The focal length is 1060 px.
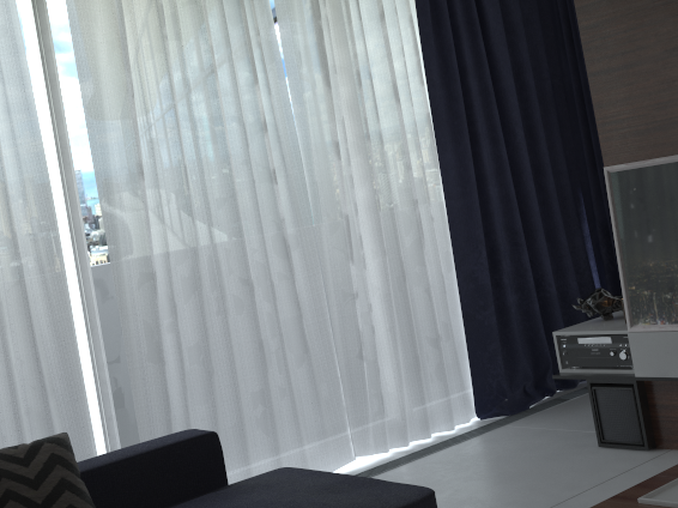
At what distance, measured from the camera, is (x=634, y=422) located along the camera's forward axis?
4.64m

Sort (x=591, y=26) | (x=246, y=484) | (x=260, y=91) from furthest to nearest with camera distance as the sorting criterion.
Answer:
(x=260, y=91) > (x=591, y=26) > (x=246, y=484)

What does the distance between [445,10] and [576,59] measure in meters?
1.03

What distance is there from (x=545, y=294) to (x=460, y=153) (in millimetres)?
975

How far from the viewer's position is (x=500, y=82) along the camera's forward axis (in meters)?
5.98

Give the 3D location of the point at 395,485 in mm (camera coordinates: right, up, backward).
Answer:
(184, -762, -3573)

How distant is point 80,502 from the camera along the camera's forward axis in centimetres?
334

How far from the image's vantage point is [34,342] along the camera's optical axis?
161 inches

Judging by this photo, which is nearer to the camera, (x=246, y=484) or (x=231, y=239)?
(x=246, y=484)

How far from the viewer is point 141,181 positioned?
440 centimetres

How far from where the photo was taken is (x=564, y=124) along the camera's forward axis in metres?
6.38

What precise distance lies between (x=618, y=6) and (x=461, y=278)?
179 cm

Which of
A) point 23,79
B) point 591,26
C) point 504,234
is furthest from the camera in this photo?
point 504,234

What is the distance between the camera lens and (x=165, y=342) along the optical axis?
14.8 feet

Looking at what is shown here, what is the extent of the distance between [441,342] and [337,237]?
2.71ft

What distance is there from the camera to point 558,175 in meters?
6.30

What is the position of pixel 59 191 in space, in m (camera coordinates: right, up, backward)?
(-1.18, 0.26, -4.38)

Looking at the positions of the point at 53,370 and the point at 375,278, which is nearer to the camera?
the point at 53,370

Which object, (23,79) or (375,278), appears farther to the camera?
(375,278)

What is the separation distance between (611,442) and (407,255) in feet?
4.50

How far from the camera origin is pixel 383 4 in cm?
554

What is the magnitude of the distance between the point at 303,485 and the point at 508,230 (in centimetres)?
267

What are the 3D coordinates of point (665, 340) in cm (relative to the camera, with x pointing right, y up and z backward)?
(132, -35, -445)
